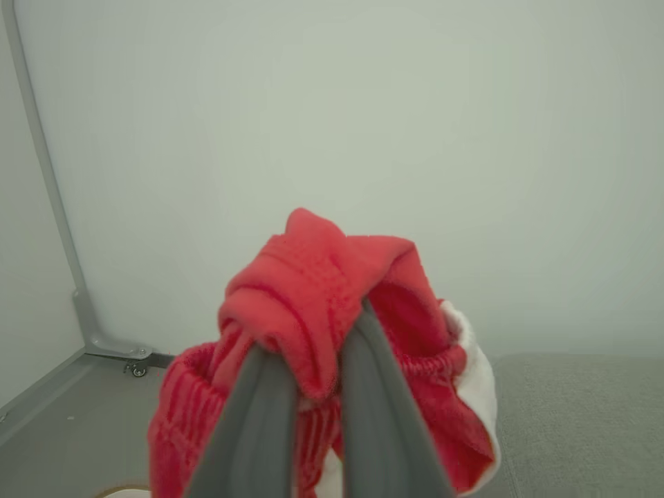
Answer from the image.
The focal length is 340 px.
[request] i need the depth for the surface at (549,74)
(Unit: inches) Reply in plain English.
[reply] The camera is separated from the surface at (549,74) by 22.6 in.
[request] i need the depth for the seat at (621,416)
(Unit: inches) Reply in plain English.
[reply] The camera is separated from the seat at (621,416) by 13.4 in.
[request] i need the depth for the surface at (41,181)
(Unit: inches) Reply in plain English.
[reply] The camera is separated from the surface at (41,181) by 33.9 in.
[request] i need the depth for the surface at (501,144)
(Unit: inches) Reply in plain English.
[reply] The camera is separated from the surface at (501,144) by 24.6 in.
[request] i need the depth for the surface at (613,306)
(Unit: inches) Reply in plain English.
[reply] The camera is separated from the surface at (613,306) by 26.3 in.
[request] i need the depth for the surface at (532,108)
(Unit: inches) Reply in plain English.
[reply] The camera is separated from the surface at (532,108) by 23.5 in.
